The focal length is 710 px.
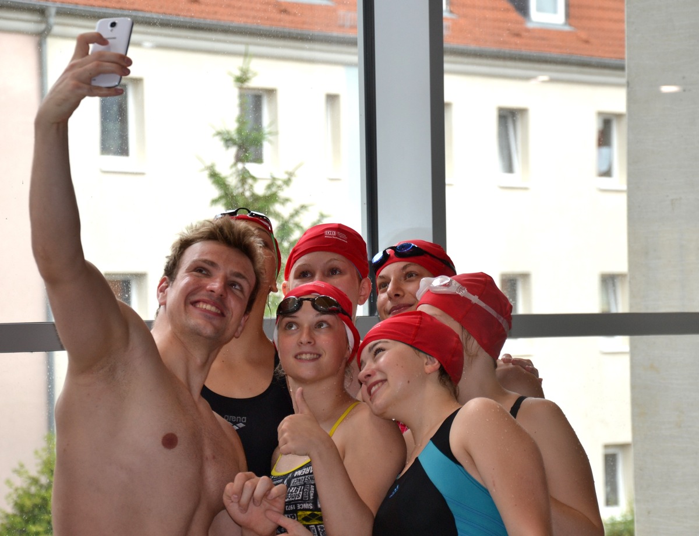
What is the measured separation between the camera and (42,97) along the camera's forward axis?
400 cm

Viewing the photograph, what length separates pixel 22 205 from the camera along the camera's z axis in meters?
3.97

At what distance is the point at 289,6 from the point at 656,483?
450 cm

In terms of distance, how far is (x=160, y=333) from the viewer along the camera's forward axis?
2.53m

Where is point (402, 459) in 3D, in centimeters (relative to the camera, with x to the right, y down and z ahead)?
(17, 63, 236)

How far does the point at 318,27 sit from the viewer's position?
15.4ft

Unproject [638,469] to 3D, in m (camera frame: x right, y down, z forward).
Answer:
(2.29, 1.59, 5.64)

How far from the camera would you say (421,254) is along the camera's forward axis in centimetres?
329

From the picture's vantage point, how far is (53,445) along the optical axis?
13.0 feet

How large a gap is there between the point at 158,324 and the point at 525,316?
3.08 meters

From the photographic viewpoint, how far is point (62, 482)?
2.13 meters

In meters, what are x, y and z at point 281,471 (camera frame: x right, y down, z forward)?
(-0.24, 0.71, 2.51)

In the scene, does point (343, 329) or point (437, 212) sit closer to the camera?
point (343, 329)

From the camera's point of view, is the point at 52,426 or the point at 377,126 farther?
the point at 377,126

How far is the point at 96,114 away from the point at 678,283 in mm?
4478

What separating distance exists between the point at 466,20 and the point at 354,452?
3639 millimetres

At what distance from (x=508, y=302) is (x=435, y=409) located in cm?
69

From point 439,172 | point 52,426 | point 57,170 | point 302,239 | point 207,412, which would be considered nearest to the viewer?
point 57,170

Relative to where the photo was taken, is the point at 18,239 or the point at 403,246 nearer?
the point at 403,246

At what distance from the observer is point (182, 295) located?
2.41 metres

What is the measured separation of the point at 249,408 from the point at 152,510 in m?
0.71

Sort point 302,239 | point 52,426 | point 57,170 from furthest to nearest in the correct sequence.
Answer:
point 52,426 > point 302,239 > point 57,170

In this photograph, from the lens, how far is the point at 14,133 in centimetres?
396
